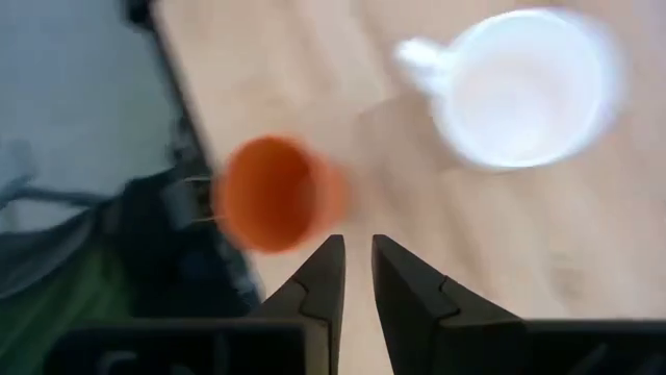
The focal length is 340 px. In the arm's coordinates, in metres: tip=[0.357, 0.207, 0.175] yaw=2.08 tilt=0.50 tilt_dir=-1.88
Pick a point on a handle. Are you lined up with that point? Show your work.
Handle: pixel (427, 60)
Going straight down, the gripper lands at: (422, 212)
Error right in the picture ≈ 0.012 m
Error up in the picture ≈ 0.097 m
Picture right, in the arm's axes = (cos(yaw), sin(yaw)) = (cos(2.08), sin(2.08)) = (-0.487, 0.873)
Picture up, in the arm's axes = (-sin(yaw), cos(yaw)) = (-0.873, -0.487)
Move = error right * picture right + error up * picture up = 0.012 * (-0.487, 0.873) + 0.097 * (-0.873, -0.487) = (-0.091, -0.037) m
New position = tip + move = (0.357, 0.207) + (-0.091, -0.037) = (0.266, 0.170) m
Length of the move = sqrt((-0.091)^2 + (-0.037)^2) = 0.098 m
Lined up (within 0.02 m)? 0.098 >= 0.02, so no
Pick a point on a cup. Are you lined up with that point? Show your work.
Cup: pixel (521, 83)
Going straight down, the gripper lands at: (422, 212)
Error right in the picture ≈ 0.061 m
Error up in the picture ≈ 0.077 m
Picture right, in the arm's axes = (cos(yaw), sin(yaw)) = (cos(2.08), sin(2.08)) = (-0.487, 0.873)
Picture up, in the arm's axes = (-sin(yaw), cos(yaw)) = (-0.873, -0.487)
Move = error right * picture right + error up * picture up = 0.061 * (-0.487, 0.873) + 0.077 * (-0.873, -0.487) = (-0.097, 0.016) m
New position = tip + move = (0.357, 0.207) + (-0.097, 0.016) = (0.260, 0.223) m
Length of the move = sqrt((-0.097)^2 + 0.016^2) = 0.098 m
Lined up (within 0.02 m)? 0.098 >= 0.02, so no
